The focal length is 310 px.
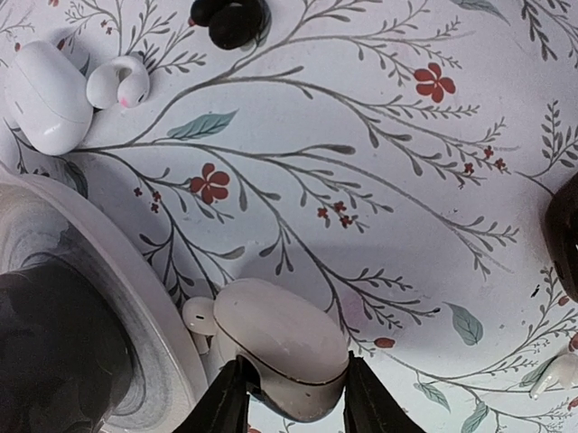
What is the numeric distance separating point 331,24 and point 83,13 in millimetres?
121

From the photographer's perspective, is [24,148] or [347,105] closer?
[347,105]

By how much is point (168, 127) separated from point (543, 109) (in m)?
0.144

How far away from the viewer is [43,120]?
9.3 cm

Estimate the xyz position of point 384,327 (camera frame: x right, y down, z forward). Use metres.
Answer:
(0.037, 0.044, 0.111)

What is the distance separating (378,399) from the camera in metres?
0.066

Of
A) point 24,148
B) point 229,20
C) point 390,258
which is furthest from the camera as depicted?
point 24,148

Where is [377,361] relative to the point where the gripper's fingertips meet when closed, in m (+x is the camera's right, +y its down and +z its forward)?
(0.035, 0.009, 0.022)

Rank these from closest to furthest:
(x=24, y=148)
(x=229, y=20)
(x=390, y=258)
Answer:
(x=229, y=20), (x=390, y=258), (x=24, y=148)

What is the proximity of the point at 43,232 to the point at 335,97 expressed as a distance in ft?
0.491

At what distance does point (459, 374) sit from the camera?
0.111 meters

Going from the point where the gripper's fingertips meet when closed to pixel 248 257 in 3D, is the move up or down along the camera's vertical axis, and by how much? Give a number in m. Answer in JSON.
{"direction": "up", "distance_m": 0.036}

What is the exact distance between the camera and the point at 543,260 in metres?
0.095

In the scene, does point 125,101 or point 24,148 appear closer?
point 125,101

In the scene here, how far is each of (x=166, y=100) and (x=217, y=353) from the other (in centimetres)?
11.0

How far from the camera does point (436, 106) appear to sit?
92 millimetres

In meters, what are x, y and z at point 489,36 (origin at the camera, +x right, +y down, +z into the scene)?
(0.072, -0.064, 0.082)

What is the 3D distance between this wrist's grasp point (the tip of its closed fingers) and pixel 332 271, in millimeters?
39

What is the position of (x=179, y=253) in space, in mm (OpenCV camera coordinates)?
(-45, 16, 119)

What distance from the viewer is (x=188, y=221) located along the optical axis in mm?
116

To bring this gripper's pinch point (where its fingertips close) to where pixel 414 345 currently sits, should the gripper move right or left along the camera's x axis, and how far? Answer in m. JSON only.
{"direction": "right", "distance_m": 0.049}

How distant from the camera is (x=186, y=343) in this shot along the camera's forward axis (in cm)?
10.8

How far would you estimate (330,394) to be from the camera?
8.1 centimetres

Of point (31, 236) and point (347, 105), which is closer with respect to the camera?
point (347, 105)

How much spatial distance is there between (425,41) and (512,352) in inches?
5.30

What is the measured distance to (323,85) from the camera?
97mm
